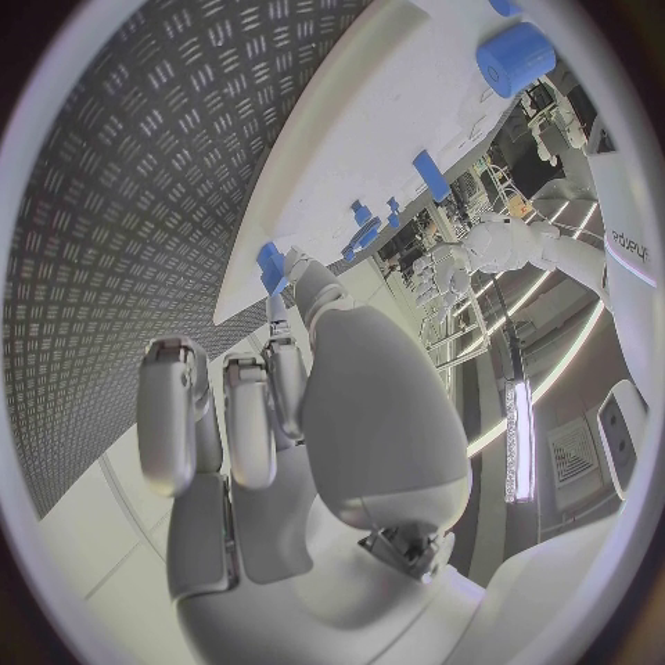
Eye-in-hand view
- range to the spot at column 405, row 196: 259 mm.
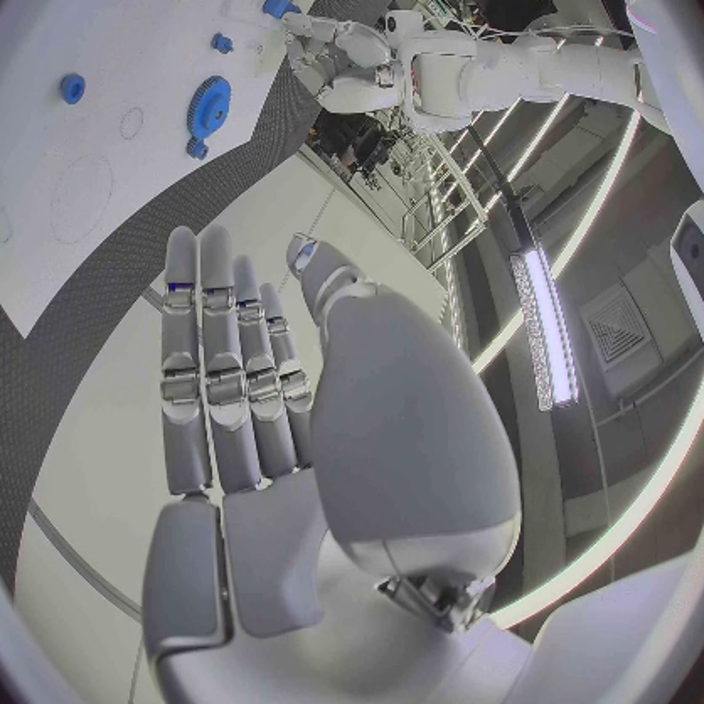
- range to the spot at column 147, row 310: 909 mm.
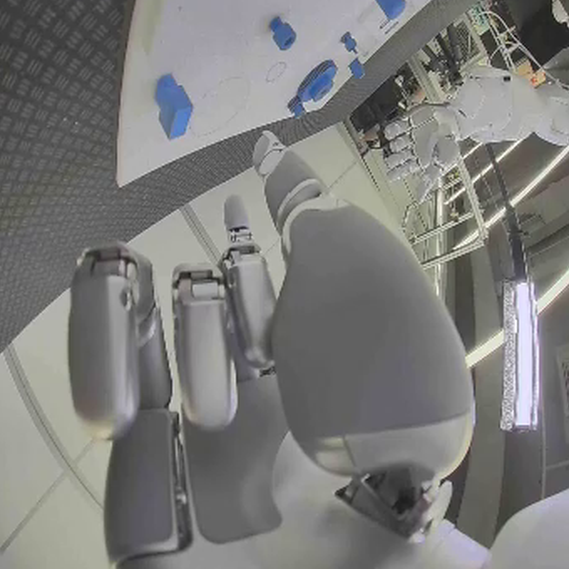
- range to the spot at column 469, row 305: 2204 mm.
